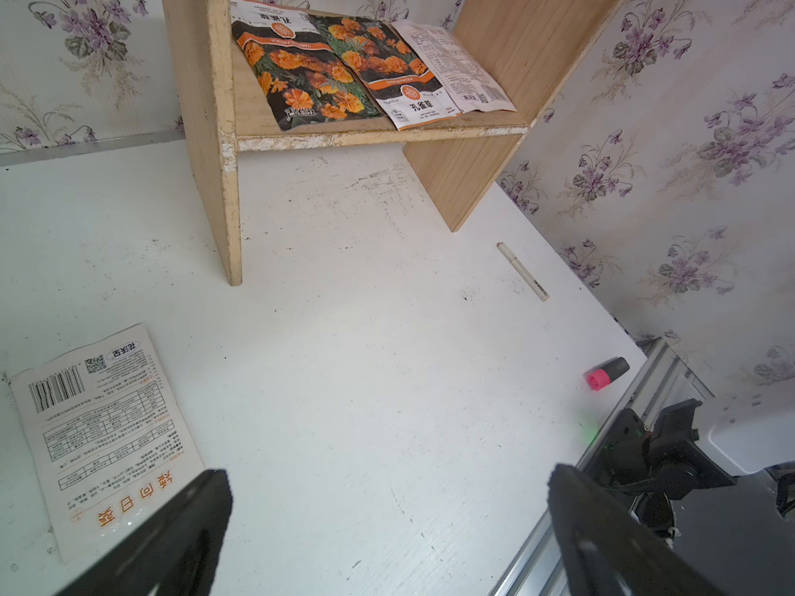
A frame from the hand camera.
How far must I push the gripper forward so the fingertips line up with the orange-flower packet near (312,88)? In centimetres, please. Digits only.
30.0
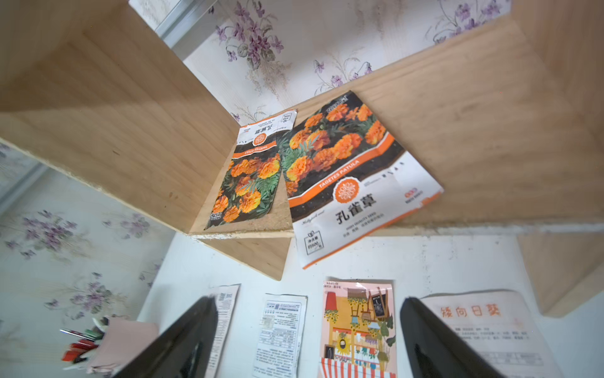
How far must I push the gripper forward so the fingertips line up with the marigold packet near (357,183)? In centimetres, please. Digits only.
10.0
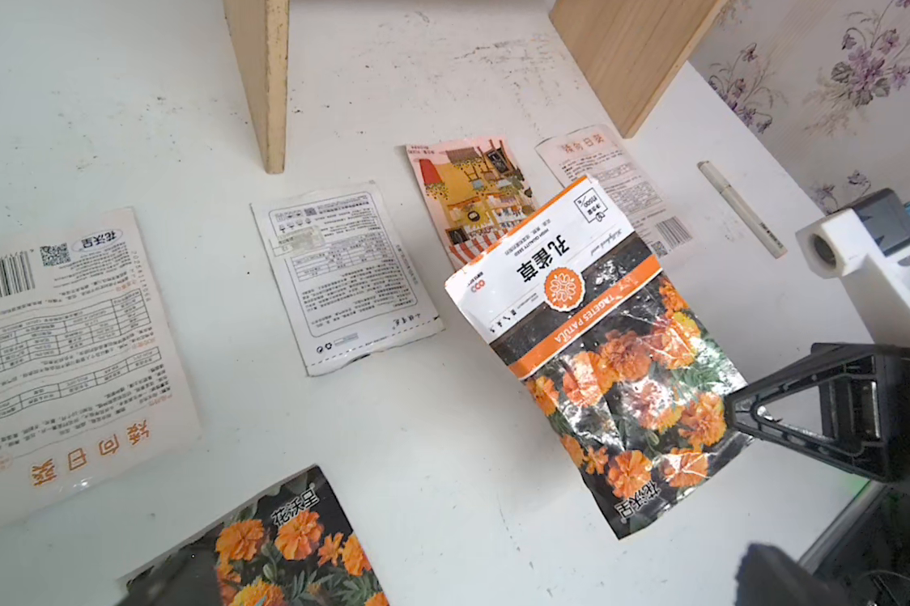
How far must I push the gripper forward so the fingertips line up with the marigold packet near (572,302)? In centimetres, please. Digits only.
20.3
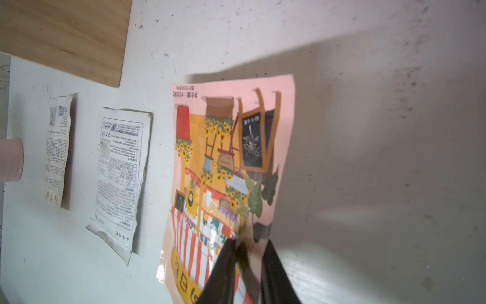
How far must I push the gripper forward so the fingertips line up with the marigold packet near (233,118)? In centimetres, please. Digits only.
3.6
